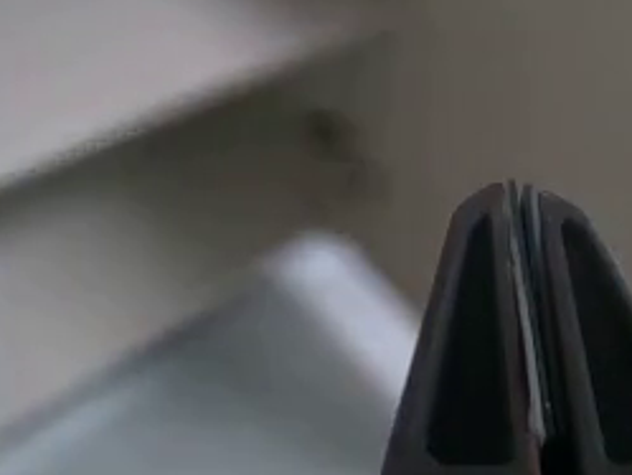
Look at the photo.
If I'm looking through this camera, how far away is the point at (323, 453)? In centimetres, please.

88.6 cm

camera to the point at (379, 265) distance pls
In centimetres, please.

85.7 cm

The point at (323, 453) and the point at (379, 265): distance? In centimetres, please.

21.1 cm

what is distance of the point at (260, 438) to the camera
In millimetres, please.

886 mm

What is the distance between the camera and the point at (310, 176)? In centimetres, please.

85.4 cm

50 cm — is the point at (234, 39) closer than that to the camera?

No

